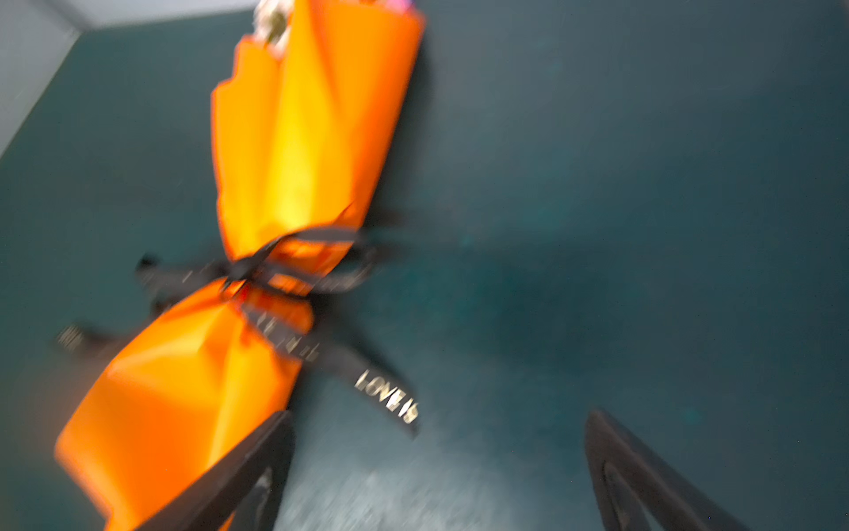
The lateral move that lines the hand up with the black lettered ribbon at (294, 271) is 11.5 centimeters to the left.
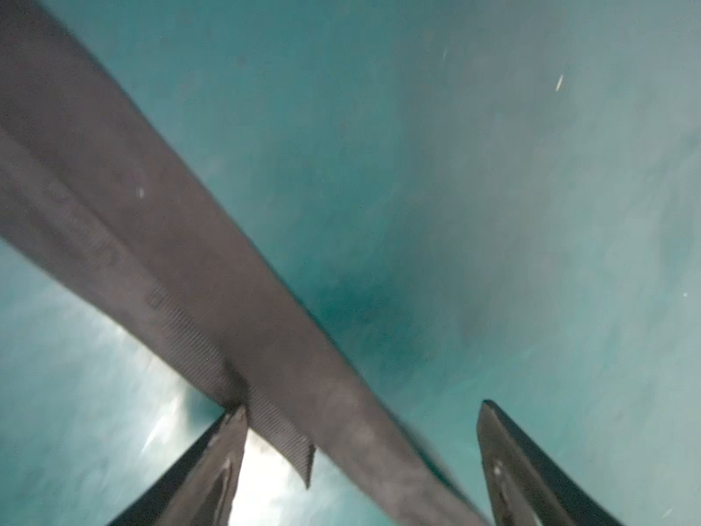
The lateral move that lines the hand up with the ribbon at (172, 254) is 5.2 centimeters to the left.
